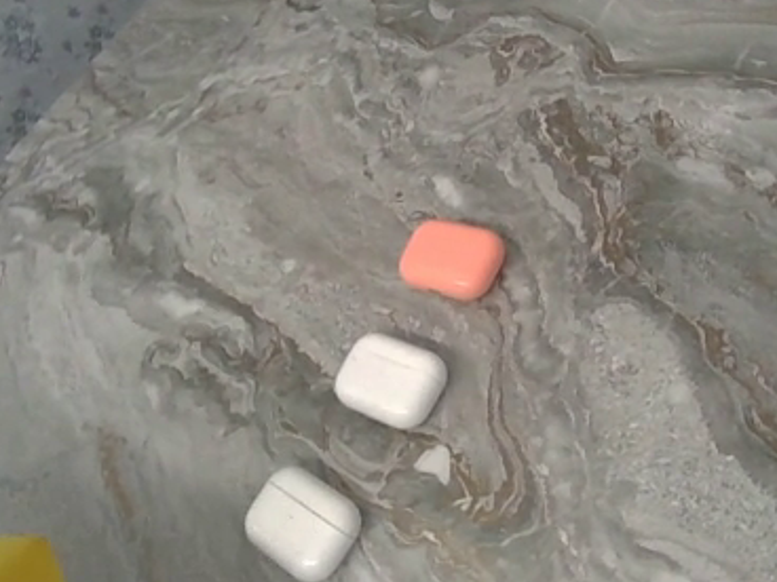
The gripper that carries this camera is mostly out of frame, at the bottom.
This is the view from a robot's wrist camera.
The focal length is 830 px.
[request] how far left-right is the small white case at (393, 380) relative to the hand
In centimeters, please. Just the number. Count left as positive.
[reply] 3.7
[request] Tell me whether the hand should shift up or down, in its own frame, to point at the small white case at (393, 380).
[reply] down
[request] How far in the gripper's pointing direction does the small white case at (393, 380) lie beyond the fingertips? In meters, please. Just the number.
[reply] 0.293
